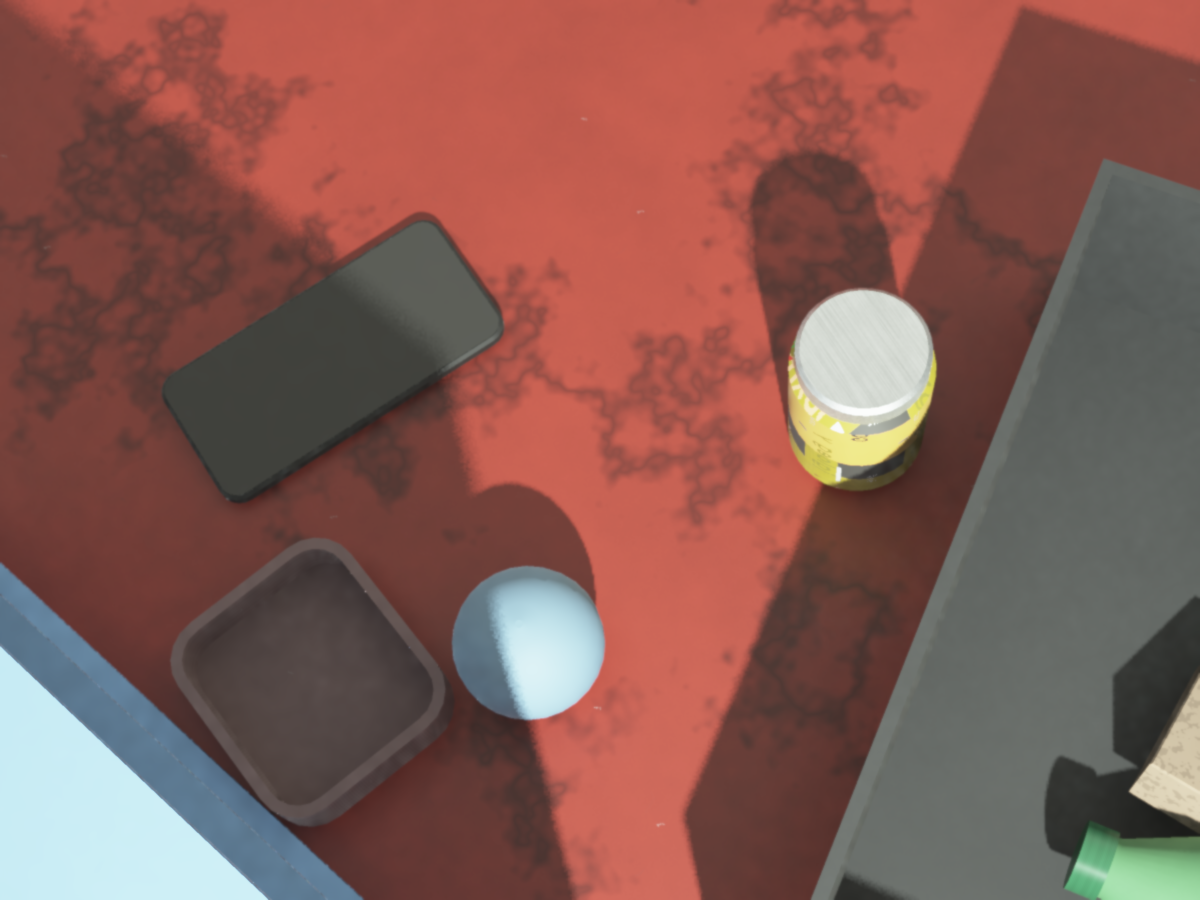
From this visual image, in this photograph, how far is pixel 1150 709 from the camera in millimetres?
851

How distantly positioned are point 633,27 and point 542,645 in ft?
1.125

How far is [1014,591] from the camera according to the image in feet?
2.866

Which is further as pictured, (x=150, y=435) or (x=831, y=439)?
(x=150, y=435)

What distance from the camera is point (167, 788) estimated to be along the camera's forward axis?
710 mm

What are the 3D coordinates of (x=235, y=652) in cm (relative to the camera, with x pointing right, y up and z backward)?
(-16.7, -9.3, -89.6)

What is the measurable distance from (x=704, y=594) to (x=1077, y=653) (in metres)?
0.167

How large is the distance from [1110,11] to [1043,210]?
115 millimetres

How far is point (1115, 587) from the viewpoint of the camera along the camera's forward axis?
0.870 meters

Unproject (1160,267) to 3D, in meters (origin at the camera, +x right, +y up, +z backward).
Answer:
(0.248, 0.081, -0.864)

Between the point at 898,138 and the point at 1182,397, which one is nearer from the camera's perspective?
the point at 1182,397

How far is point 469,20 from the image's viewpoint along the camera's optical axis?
3.278 feet

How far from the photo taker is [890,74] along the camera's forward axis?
0.968 m

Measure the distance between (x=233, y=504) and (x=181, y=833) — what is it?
1.287 feet

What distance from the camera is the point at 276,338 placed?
3.087 feet

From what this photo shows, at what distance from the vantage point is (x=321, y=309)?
944 millimetres

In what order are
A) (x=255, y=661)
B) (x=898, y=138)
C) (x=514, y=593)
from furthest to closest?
(x=898, y=138)
(x=255, y=661)
(x=514, y=593)

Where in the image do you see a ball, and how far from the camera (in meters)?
(528,642), 0.821 meters

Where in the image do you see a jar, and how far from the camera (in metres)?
(860, 388), 0.808 metres
